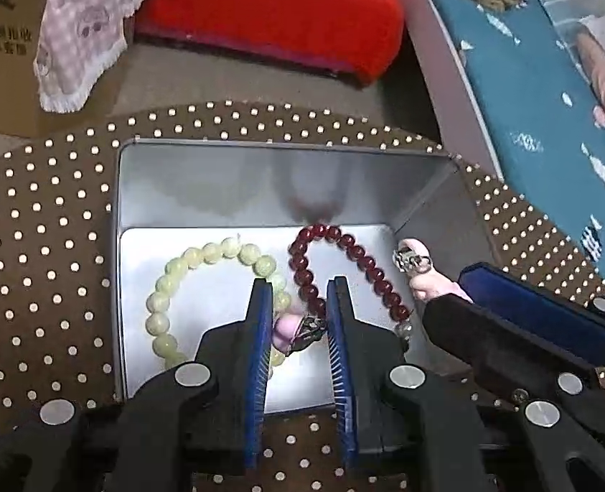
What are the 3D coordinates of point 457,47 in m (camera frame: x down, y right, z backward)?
(-0.480, 0.388, -0.971)

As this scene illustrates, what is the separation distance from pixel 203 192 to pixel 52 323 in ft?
0.29

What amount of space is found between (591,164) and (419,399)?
110.8cm

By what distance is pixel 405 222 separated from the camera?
0.23 meters

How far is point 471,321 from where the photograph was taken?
4.69 inches

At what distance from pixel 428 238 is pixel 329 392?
0.09 m

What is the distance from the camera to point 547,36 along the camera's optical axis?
1183 mm

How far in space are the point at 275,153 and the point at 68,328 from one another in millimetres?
115

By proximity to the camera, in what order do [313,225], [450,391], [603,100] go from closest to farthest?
1. [450,391]
2. [313,225]
3. [603,100]

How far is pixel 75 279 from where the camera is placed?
180mm

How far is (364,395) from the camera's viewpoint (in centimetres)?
8.1

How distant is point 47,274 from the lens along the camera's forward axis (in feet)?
0.58

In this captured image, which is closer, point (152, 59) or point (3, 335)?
point (3, 335)

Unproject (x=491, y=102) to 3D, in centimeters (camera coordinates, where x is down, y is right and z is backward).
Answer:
(-30.4, 41.7, -87.6)

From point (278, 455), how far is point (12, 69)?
0.95 m

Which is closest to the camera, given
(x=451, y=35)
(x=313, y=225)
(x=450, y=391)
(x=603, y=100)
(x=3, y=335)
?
(x=450, y=391)

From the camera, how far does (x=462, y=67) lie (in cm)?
94.2

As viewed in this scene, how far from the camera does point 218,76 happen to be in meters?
1.23

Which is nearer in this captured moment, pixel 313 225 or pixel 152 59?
pixel 313 225

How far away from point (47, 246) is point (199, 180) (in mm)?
83

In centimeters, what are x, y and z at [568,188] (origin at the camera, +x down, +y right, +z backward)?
(-10.5, 57.2, -83.1)

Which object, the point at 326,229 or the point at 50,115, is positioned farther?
the point at 50,115

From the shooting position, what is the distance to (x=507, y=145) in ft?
2.69
